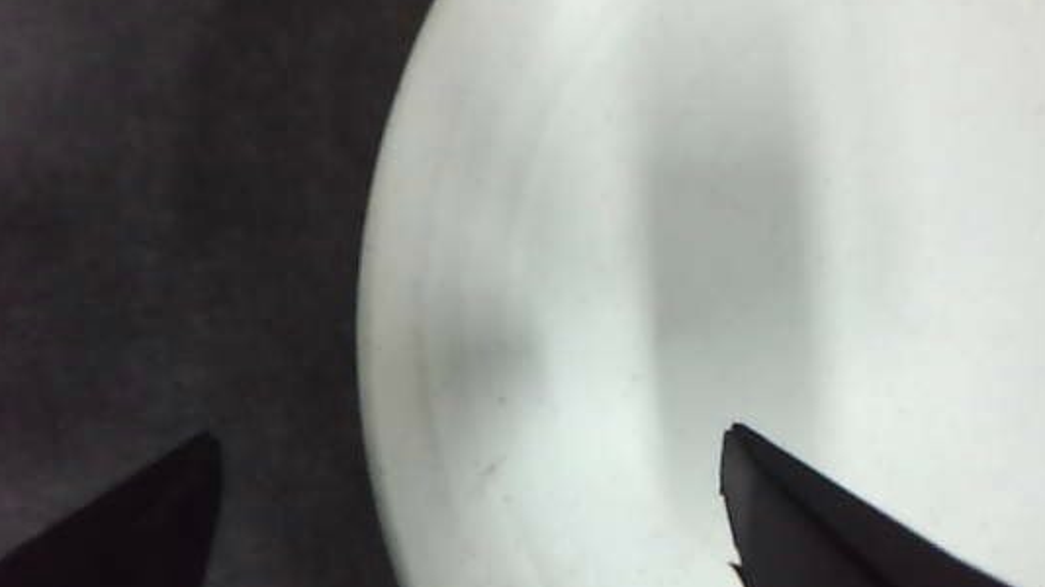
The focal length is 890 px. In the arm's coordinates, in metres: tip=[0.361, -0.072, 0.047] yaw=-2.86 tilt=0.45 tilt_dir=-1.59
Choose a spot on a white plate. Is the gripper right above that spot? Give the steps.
White plate: pixel (736, 147)
Going straight down, the gripper lands at: (471, 443)
Error right in the image ≈ 0.047 m
Error up in the image ≈ 0.048 m
Image right, in the arm's axes = (cos(yaw), sin(yaw)) = (cos(-2.86), sin(-2.86)) = (-0.961, -0.278)
Image up, in the arm's axes = (-sin(yaw), cos(yaw)) = (0.278, -0.961)
Move = error right × image right + error up × image up = 0.047 × (-0.961, -0.278) + 0.048 × (0.278, -0.961) = (-0.032, -0.059) m
Goal = tip + move = (0.361, -0.072) + (-0.032, -0.059) = (0.329, -0.131) m
Distance to move = √((-0.032)² + (-0.059)²) = 0.067 m
Lined up (within 0.02 m)? 0.067 ≥ 0.02, so no
